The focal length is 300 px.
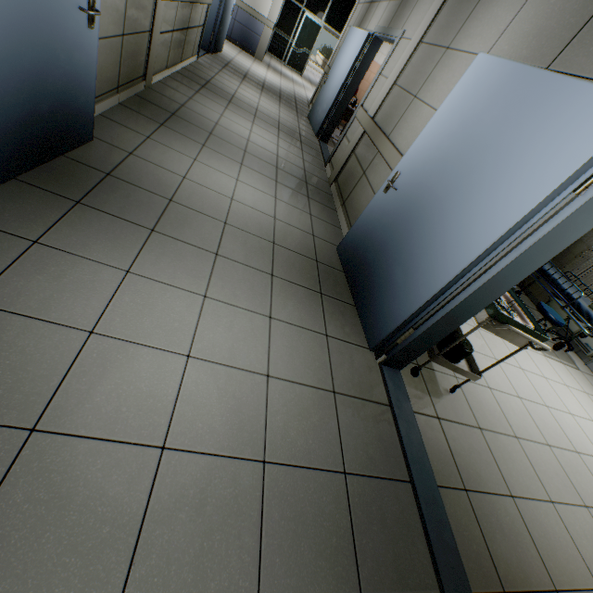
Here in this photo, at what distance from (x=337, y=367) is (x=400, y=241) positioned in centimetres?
119

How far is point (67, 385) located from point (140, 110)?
3487 mm

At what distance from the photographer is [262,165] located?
13.8ft

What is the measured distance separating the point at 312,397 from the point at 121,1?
3.87 metres

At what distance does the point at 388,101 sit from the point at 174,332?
416cm

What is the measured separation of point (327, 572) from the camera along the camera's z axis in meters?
1.34

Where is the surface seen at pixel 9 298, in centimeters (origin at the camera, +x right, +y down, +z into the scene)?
(-141, 1, 146)

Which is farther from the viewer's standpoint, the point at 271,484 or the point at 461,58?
the point at 461,58

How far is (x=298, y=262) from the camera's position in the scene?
9.68 ft

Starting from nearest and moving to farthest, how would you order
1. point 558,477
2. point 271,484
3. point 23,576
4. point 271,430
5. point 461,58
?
point 23,576
point 271,484
point 271,430
point 558,477
point 461,58

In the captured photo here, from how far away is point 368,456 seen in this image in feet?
6.05

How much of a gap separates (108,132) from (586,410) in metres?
6.50

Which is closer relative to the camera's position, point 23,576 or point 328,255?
point 23,576

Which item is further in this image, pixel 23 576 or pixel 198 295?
pixel 198 295

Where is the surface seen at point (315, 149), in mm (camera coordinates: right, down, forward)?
(395, -3053, 6164)

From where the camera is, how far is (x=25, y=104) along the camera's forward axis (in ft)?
5.81

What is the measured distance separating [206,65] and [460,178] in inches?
269

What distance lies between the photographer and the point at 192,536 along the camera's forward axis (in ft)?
3.93

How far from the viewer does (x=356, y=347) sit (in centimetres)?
249

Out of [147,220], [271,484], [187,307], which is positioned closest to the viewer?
[271,484]

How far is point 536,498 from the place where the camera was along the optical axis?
7.61 feet

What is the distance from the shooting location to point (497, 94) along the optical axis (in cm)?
203

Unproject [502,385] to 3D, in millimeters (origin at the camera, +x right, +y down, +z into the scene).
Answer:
(2271, 985, 3266)
